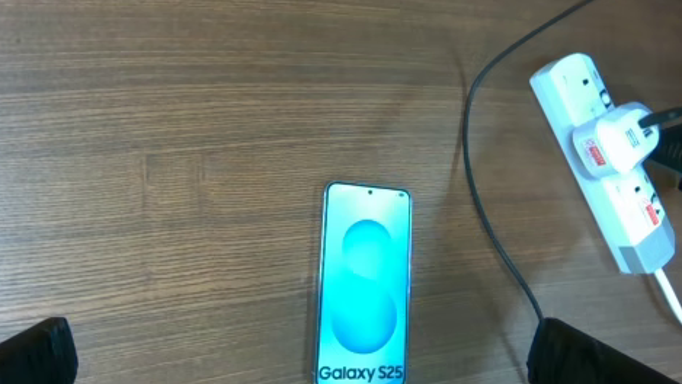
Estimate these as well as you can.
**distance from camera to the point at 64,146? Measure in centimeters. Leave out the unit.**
28.5

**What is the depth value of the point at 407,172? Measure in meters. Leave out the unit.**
0.380

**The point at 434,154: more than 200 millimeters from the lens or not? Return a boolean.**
true

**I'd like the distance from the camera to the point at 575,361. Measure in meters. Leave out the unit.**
0.084

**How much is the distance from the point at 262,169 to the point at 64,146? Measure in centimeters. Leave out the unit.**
12.9

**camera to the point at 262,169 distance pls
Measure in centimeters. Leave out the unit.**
33.4

